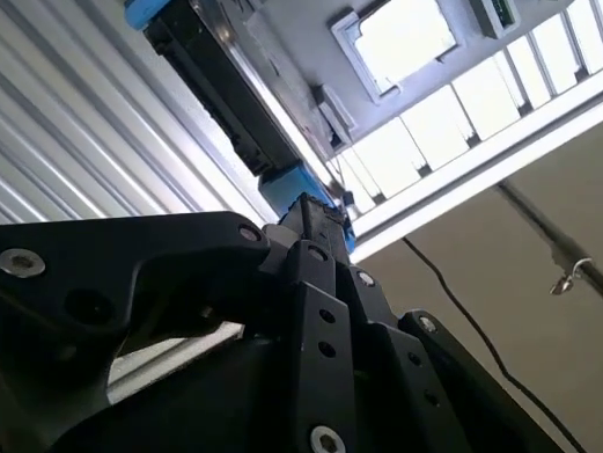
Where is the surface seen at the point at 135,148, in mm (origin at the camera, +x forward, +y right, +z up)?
(325, -117, 55)

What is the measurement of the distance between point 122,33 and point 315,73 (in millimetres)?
123

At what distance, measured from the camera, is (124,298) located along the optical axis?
0.076 m

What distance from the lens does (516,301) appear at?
3.336 ft

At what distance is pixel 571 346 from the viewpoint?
3.491ft

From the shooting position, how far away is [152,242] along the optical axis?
9.2 cm

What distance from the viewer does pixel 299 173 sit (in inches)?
6.68

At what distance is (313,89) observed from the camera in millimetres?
300

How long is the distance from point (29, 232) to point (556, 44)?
0.326m

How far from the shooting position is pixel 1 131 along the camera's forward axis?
12.38 inches

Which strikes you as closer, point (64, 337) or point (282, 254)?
point (64, 337)

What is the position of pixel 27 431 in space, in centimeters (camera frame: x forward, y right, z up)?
(6.1, -3.8, -2.8)

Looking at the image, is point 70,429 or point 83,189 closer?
point 70,429

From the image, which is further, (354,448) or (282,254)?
(282,254)

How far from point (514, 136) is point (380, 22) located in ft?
0.434

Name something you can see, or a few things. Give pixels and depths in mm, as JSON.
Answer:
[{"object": "disk", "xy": [219, 60], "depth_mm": 153}]

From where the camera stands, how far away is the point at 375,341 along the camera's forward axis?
99mm

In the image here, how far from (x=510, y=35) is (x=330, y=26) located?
0.113 meters
